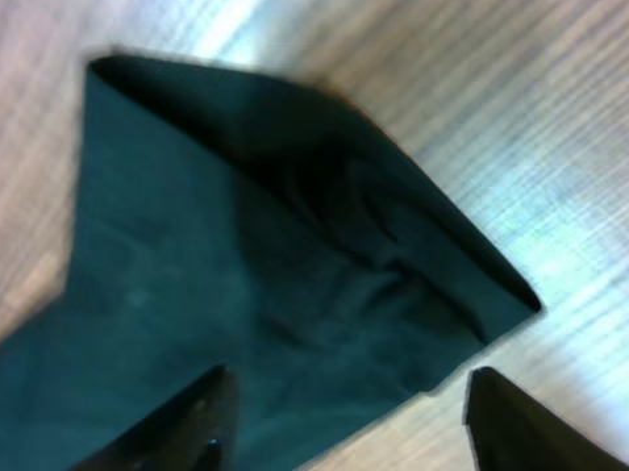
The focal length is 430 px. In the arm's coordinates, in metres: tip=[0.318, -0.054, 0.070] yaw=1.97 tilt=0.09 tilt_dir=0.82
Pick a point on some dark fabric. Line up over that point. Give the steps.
Dark fabric: pixel (280, 259)
Spot straight below the gripper: (345, 231)
Error right in the image ≈ -0.025 m
Error up in the image ≈ -0.012 m
Image right, in the arm's axes = (cos(yaw), sin(yaw)) = (cos(1.97), sin(1.97)) = (-0.389, 0.921)
Image up, in the arm's axes = (-sin(yaw), cos(yaw)) = (-0.921, -0.389)
Move = error right · image right + error up · image up = -0.025 · (-0.389, 0.921) + (-0.012) · (-0.921, -0.389) = (0.021, -0.018) m
Target = tip + move = (0.318, -0.054) + (0.021, -0.018) = (0.339, -0.072) m
Distance to move = √(0.021² + (-0.018)²) = 0.028 m
Lined up to begin with (within 0.02 m)? 0.028 ≥ 0.02, so no
